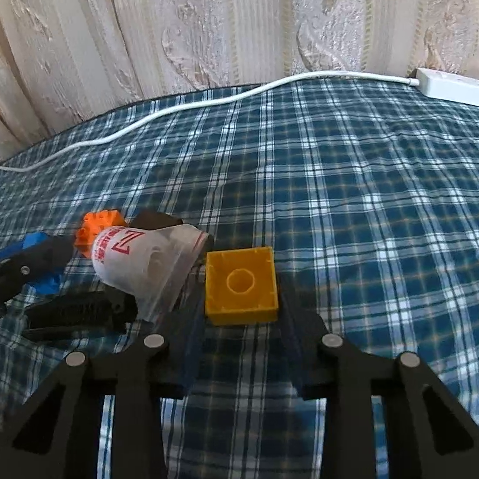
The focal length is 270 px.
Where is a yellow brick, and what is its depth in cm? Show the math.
Position in the image: (241, 289)
Edge pixels: (205, 290), (276, 283)
Span in the image = √((276 − 205)² + (290 − 283)²) = 71 px
Actual span ≈ 3.1 cm
Depth = focal length × actual span / span in the image = 270 × 3.1 / 71 = 11.8 cm
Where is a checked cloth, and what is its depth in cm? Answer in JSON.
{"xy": [377, 208], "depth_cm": 17.2}
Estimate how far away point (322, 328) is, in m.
0.089
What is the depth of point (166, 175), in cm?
24.7
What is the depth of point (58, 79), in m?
0.305
